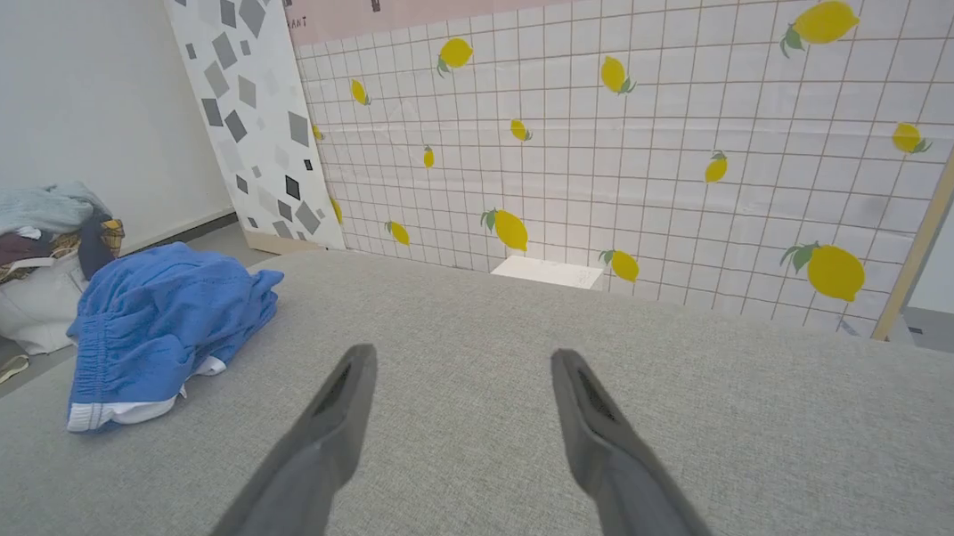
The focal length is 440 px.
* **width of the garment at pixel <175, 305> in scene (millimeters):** 154
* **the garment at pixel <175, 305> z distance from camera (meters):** 0.324
